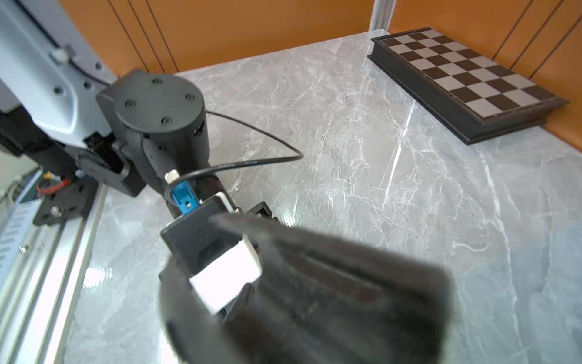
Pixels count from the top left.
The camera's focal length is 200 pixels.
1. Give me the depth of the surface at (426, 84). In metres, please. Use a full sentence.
The distance between the lens and the surface at (426, 84) is 0.375 metres.
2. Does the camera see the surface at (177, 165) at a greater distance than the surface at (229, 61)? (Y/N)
N.
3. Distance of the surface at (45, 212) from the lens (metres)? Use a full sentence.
From where the picture was taken, the surface at (45, 212) is about 0.289 metres away.
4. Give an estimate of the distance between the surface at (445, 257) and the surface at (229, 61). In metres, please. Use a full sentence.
As the crow flies, the surface at (445, 257) to the surface at (229, 61) is 0.634 metres.
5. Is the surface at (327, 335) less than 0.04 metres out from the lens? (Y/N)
N.
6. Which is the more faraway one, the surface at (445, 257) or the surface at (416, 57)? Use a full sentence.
Between the surface at (416, 57) and the surface at (445, 257), the one that lies farther from the camera is the surface at (416, 57).
